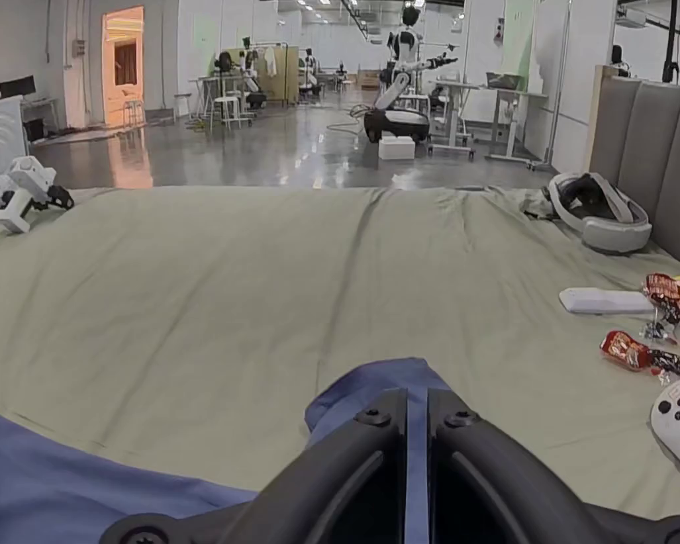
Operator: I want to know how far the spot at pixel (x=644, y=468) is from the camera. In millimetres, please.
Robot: 236 mm, roughly.
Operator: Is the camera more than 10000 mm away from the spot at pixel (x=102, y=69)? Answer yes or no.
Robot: No.
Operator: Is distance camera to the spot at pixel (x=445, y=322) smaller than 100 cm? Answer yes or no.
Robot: Yes.
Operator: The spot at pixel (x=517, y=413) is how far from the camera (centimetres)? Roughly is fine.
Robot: Approximately 32 cm.
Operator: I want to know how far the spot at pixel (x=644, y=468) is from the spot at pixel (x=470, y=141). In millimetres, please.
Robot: Close to 4554 mm.
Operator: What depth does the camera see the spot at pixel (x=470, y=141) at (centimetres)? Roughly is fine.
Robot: Depth: 421 cm.
